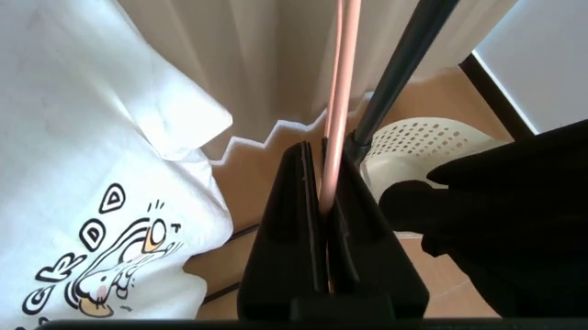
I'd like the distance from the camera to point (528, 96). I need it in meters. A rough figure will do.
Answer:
roughly 1.15 m
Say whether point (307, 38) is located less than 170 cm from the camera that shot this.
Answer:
yes
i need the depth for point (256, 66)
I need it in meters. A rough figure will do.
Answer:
roughly 0.76 m
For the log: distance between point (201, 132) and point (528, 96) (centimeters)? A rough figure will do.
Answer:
roughly 130 cm
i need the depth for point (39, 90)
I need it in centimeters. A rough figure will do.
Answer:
roughly 21 cm
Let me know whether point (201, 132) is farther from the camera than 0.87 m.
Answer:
no
